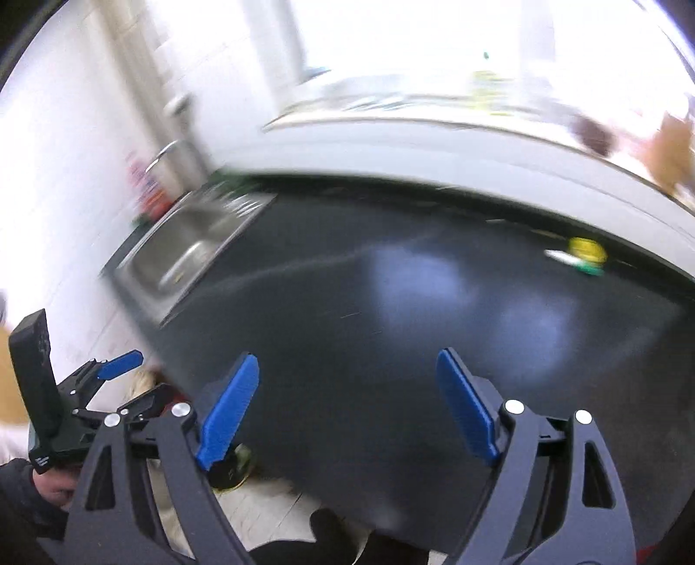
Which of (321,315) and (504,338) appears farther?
(321,315)

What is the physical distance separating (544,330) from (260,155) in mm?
720

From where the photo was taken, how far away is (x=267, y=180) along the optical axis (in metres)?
0.673

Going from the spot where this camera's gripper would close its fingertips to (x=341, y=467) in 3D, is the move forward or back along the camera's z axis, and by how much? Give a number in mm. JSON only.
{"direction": "forward", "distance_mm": 120}

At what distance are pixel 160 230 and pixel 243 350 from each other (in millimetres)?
674

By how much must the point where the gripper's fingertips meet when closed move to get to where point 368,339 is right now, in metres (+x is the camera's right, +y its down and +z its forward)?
(0.023, 0.036, 0.216)

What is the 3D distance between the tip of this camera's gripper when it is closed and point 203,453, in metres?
0.086

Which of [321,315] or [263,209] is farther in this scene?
[263,209]

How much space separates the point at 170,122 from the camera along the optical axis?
23.80 inches

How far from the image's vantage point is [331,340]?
35.5cm

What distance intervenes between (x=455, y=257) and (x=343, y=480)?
352 mm

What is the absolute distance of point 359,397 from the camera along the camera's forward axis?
0.300 m

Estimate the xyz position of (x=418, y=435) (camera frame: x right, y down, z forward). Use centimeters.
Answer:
(7.7, 16.8, 25.6)

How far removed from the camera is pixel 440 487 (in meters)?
0.212

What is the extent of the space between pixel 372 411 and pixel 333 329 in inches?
5.00

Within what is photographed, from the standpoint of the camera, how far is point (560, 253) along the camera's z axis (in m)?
0.350

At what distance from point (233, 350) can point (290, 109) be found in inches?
22.64

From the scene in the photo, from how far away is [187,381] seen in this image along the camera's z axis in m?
0.350

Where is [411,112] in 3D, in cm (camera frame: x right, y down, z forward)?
(11.0, -30.8, 39.9)

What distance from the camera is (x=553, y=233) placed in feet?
1.240

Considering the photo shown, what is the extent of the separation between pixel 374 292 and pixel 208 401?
1.069 feet

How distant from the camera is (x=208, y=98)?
0.514 meters

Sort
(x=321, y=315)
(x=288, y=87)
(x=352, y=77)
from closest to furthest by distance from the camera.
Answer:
(x=321, y=315)
(x=352, y=77)
(x=288, y=87)

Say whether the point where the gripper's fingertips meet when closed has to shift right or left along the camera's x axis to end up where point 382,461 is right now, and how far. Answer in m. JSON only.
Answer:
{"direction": "right", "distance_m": 0.035}

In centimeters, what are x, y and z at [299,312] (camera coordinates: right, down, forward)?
(-7.5, 4.2, 39.6)

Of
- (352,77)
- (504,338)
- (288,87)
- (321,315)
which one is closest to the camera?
(504,338)

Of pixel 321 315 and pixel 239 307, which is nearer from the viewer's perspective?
pixel 321 315
